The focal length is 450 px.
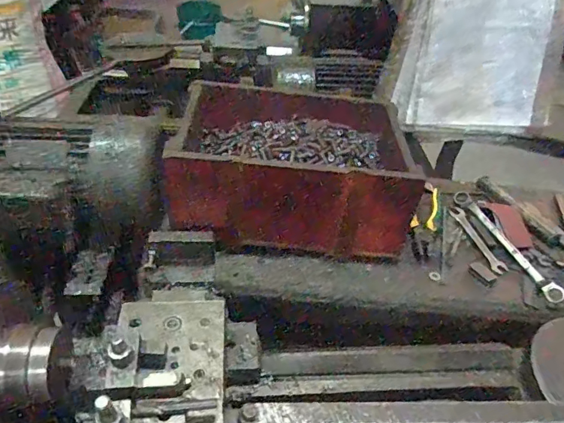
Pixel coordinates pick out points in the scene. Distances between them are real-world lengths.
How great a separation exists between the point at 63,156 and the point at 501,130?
0.770m

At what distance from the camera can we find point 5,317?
1.296 feet

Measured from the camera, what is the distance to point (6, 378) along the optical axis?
0.373 meters

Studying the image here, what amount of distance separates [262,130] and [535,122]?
1.744 feet

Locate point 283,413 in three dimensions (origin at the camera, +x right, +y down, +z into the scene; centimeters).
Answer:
(0.1, 20.6, 46.2)

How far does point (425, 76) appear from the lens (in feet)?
2.821

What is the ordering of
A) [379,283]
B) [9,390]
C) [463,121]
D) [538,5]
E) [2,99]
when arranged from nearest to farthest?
[9,390], [379,283], [538,5], [463,121], [2,99]

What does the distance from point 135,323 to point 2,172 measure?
324 mm

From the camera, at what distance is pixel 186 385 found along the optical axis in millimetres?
415

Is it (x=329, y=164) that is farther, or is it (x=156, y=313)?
(x=329, y=164)

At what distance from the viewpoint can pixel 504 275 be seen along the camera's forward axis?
0.684 metres

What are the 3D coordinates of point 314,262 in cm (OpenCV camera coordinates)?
(4.8, 7.6, 67.3)

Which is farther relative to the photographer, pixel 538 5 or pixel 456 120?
pixel 456 120

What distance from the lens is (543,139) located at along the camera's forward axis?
886 mm

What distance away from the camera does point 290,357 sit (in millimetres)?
544

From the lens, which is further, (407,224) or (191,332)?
(407,224)

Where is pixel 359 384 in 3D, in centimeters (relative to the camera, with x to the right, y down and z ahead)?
(9.1, 20.4, 53.2)

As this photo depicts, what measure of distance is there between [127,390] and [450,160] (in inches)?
29.56

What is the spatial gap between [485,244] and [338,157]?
280mm

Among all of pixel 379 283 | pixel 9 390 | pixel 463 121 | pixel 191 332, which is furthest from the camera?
pixel 463 121

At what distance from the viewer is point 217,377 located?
437mm

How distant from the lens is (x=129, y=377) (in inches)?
15.56

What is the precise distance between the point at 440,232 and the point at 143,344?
0.510 meters
